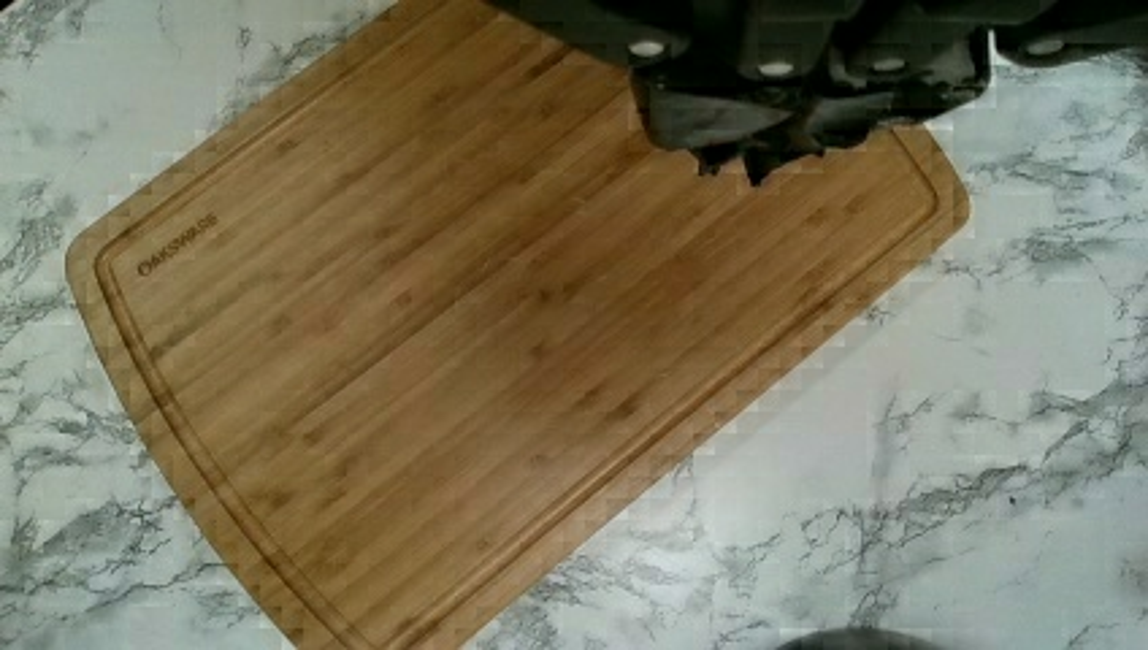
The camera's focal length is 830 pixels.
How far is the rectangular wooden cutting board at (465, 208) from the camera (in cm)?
46.0
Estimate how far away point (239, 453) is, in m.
0.431
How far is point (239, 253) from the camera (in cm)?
45.2
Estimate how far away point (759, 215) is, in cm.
44.1
